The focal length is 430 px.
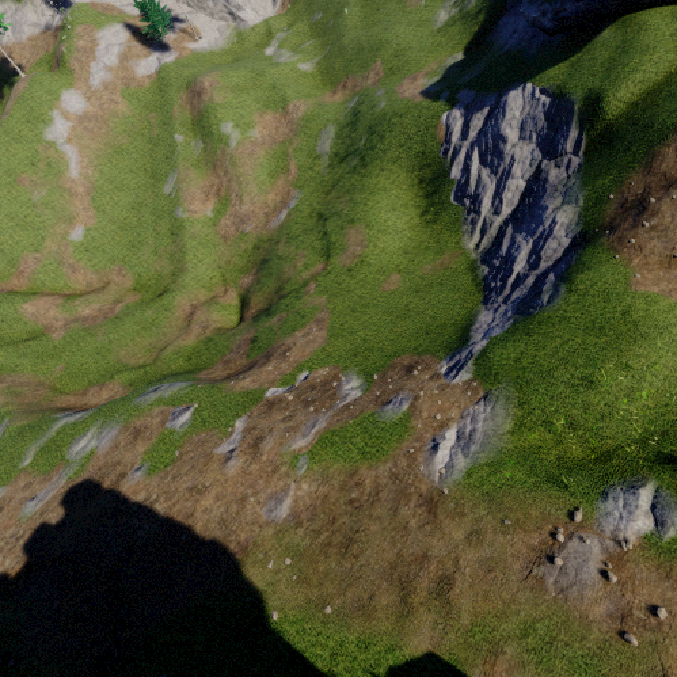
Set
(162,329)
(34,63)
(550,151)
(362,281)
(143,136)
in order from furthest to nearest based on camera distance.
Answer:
1. (34,63)
2. (143,136)
3. (162,329)
4. (362,281)
5. (550,151)

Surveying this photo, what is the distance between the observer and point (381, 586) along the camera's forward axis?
631 inches

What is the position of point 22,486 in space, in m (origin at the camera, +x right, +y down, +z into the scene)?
(-18.74, 8.73, 28.11)

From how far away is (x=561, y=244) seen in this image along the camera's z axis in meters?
23.5

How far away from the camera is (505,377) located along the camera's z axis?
19.5m

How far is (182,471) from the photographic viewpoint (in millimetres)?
23968

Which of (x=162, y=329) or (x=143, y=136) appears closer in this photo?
(x=162, y=329)

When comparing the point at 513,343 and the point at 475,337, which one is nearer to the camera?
the point at 513,343

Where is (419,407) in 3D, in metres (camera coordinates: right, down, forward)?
(4.00, 3.29, 20.92)

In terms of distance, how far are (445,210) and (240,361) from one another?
65.0 ft

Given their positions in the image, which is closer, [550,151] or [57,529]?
[57,529]

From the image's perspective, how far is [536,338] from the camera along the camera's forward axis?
19617mm

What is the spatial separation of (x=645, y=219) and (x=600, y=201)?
3.31m

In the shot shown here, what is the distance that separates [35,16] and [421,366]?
74.0 meters

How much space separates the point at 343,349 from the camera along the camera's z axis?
28725 mm

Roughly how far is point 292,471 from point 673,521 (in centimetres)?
1496

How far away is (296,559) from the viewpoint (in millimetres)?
18367

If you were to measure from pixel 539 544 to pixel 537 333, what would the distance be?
366 inches

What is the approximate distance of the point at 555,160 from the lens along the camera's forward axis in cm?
2633

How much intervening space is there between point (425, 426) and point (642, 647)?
10.2m

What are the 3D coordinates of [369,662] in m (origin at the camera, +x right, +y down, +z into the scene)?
(1.09, 10.48, 14.74)

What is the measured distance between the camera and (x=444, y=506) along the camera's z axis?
1679cm

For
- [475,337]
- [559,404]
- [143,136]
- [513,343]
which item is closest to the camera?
[559,404]
